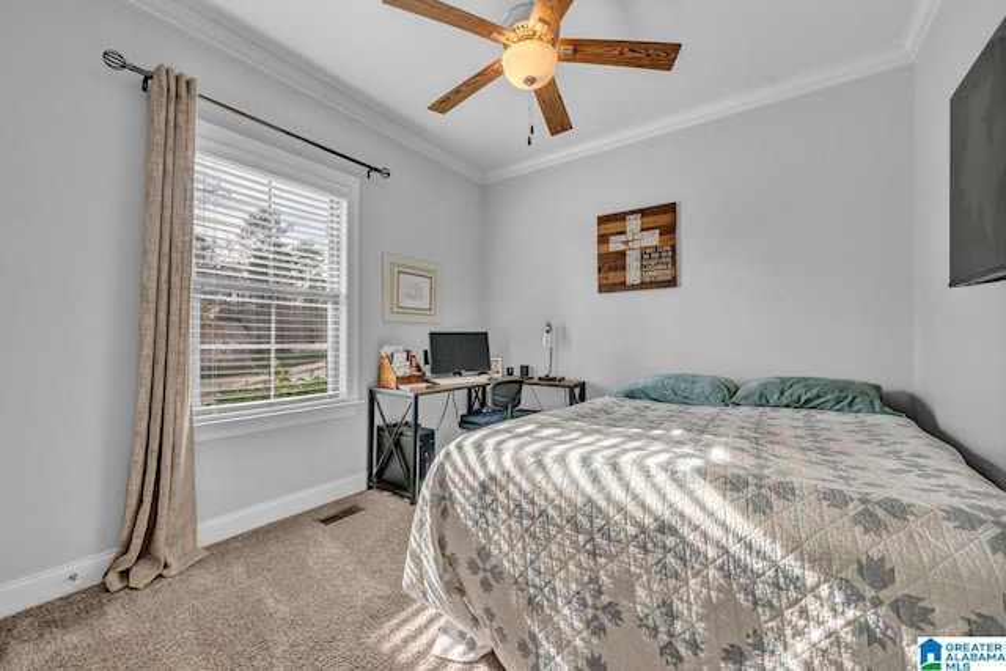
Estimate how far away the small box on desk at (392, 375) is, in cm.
317.6
